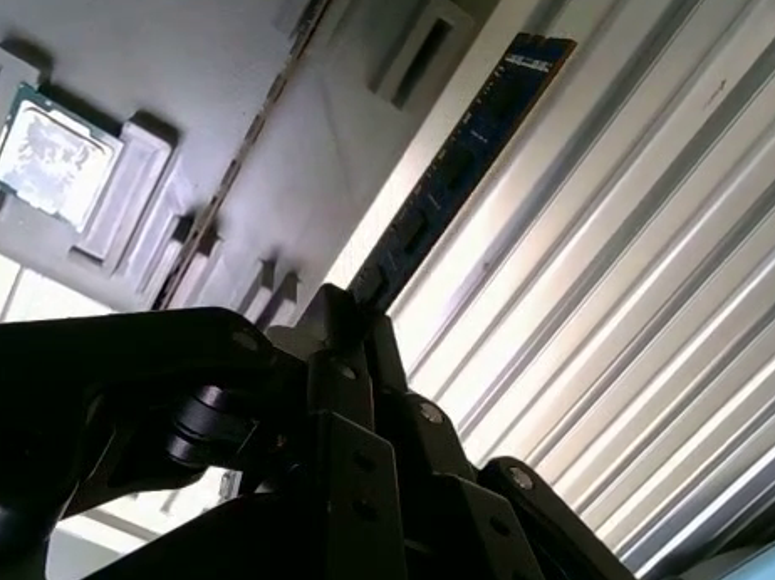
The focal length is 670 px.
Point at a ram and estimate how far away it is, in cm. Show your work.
Position in the image: (475, 136)
Endpoints: (362, 302), (547, 39)
Apparent size = √((547 - 362)² + (302 - 39)²) = 322 px
Physical size ≈ 6.4 cm
Distance = focal length · physical size / apparent size = 670 · 6.4 / 322 = 13.3 cm
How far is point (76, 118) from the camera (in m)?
0.222
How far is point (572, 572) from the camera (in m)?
0.100
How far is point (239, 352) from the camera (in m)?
0.106
